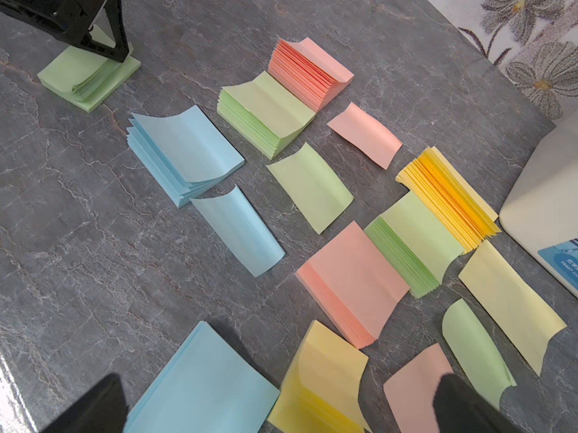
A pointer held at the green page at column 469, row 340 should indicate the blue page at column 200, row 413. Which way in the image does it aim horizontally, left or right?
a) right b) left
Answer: b
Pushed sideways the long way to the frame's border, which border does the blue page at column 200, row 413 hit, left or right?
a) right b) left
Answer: a
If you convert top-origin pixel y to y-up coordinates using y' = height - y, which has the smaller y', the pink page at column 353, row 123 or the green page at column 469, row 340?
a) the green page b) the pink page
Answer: a
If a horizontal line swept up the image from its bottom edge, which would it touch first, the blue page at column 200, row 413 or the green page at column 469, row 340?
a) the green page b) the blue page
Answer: b
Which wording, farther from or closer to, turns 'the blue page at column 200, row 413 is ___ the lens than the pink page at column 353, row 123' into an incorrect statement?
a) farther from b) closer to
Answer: a
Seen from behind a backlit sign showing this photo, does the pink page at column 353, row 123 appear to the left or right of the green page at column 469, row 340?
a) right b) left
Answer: a
